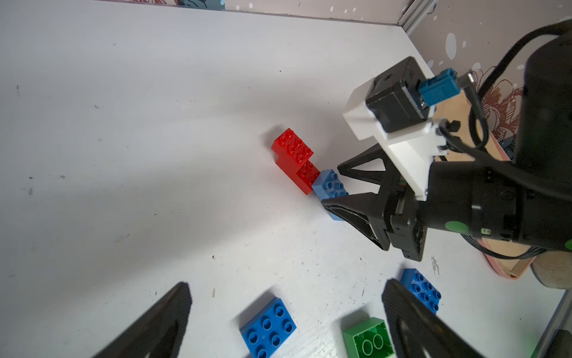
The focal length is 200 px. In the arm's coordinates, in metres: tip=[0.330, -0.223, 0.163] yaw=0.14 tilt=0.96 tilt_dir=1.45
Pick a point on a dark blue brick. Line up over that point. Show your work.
Dark blue brick: pixel (268, 327)
Spot straight below the gripper: (239, 283)
Offset right in the image ~ 0.029 m
Offset up in the image ~ -0.037 m
Image right, in the arm's axes = (cos(yaw), sin(yaw)) = (cos(0.14), sin(0.14)) = (0.990, 0.140)
Image up, in the arm's axes = (-sin(yaw), cos(yaw)) = (-0.140, 0.990)
Move = offset right * image right + offset up * image up = 0.029 * (0.990, 0.140) + (-0.037) * (-0.140, 0.990) = (0.034, -0.033) m
Goal = tip + move = (0.330, -0.223) + (0.034, -0.033) = (0.364, -0.256) m
Distance to move = sqrt(0.034**2 + (-0.033)**2) = 0.047 m
Lined up to begin with (within 0.02 m)? 0.047 >= 0.02, so no
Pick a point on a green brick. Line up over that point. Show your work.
Green brick: pixel (368, 339)
Spot straight below the gripper: (239, 283)
Offset right in the image ~ 0.149 m
Offset up in the image ~ -0.056 m
Image right, in the arm's axes = (cos(yaw), sin(yaw)) = (cos(0.14), sin(0.14)) = (0.990, 0.140)
Image up, in the arm's axes = (-sin(yaw), cos(yaw)) = (-0.140, 0.990)
Move = offset right * image right + offset up * image up = 0.149 * (0.990, 0.140) + (-0.056) * (-0.140, 0.990) = (0.155, -0.035) m
Goal = tip + move = (0.330, -0.223) + (0.155, -0.035) = (0.485, -0.258) m
Distance to move = sqrt(0.155**2 + (-0.035)**2) = 0.159 m
Lined up to begin with (within 0.02 m)? 0.159 >= 0.02, so no
